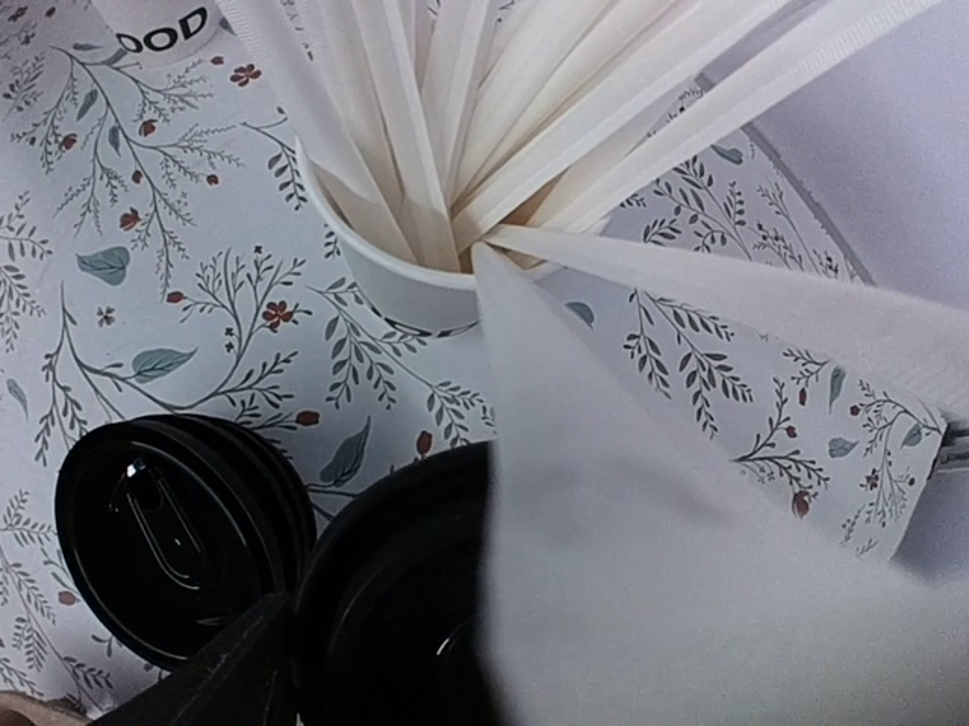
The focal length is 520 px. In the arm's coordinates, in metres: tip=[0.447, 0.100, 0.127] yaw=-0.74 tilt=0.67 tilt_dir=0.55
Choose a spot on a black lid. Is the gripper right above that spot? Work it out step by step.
Black lid: at (186, 518)
Spot straight below the gripper: (431, 541)
Gap right in the image ≈ -0.085 m
Gap up in the image ≈ 0.013 m
Image right, in the arm's axes = (cos(yaw), sin(yaw)) = (cos(-0.74), sin(-0.74)) = (0.738, -0.674)
Image up, in the arm's axes = (-sin(yaw), cos(yaw)) = (0.674, 0.738)
Move = gap right × image right + gap up × image up = -0.085 × (0.738, -0.674) + 0.013 × (0.674, 0.738) = (-0.054, 0.067) m
Target = tip + move = (0.447, 0.100) + (-0.054, 0.067) = (0.393, 0.167) m
Distance to move = √((-0.054)² + 0.067²) = 0.086 m
Lined up (within 0.02 m)? 0.086 ≥ 0.02, so no
